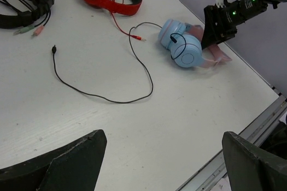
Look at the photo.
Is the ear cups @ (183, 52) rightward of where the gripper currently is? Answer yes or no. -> yes
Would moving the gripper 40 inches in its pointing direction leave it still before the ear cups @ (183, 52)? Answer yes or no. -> no
